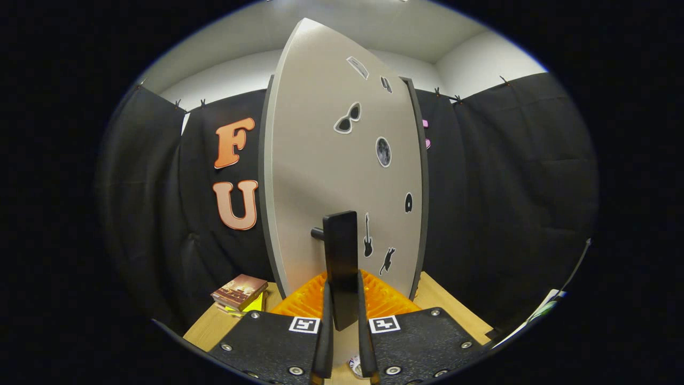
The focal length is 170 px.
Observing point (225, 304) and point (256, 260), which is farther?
point (256, 260)

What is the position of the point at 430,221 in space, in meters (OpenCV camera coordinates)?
(0.274, 0.083, 0.528)

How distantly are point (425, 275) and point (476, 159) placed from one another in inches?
18.56

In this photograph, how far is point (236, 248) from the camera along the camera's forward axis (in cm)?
62.7

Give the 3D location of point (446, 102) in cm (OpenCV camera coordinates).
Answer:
(37.8, -42.1, 48.8)

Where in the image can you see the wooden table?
[206,326]

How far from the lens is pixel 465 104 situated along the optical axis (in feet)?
1.481

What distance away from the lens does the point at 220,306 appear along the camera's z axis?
223 millimetres

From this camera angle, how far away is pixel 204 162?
57.2 centimetres

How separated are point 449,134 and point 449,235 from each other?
1.355 feet

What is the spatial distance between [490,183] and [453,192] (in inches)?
5.71

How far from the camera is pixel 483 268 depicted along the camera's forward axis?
0.442m

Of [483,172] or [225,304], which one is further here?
[483,172]

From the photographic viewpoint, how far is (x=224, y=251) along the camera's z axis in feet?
2.025

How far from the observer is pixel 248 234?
628mm

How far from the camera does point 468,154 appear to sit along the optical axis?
0.501 metres

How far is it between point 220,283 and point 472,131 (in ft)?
4.443
